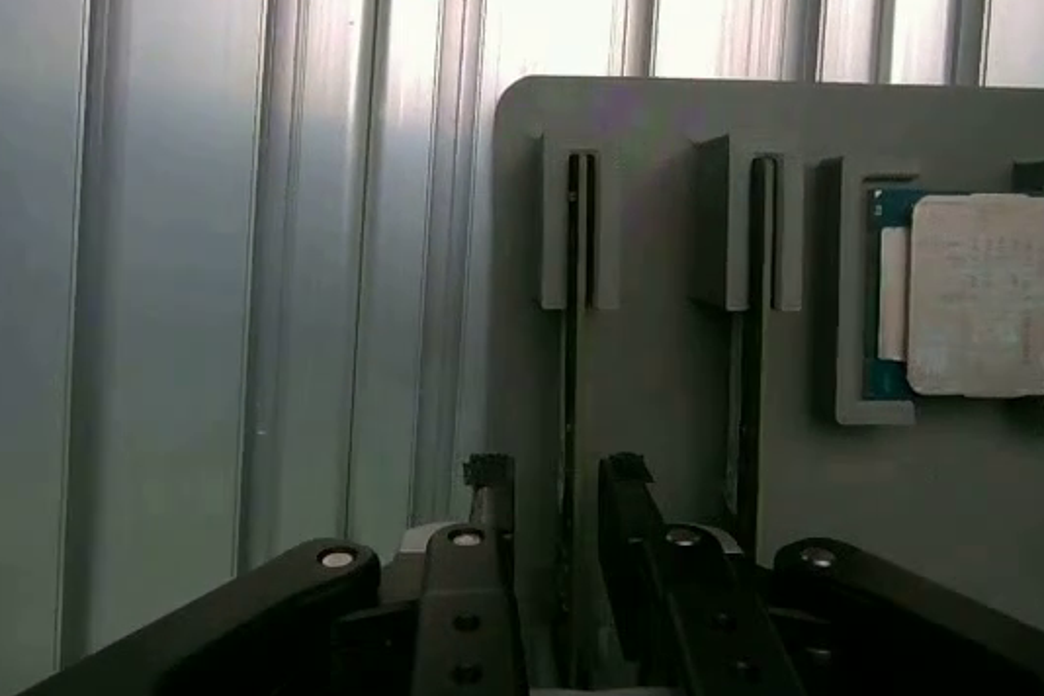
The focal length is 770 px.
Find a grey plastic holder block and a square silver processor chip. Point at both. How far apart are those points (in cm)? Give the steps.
Grey plastic holder block: at (1007, 501), depth ≈ 17.7 cm
Square silver processor chip: at (1001, 262), depth ≈ 16.2 cm
Gap in the image plane ≈ 5.7 cm
Depth gap = 17.7 − 16.2 = 1.5 cm
Total distance = √(gap in the image plane² + depth gap²) = √(5.7² + 1.5²) = 5.9 cm
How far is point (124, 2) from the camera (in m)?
0.174
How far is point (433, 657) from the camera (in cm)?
7.7
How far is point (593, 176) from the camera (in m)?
0.150
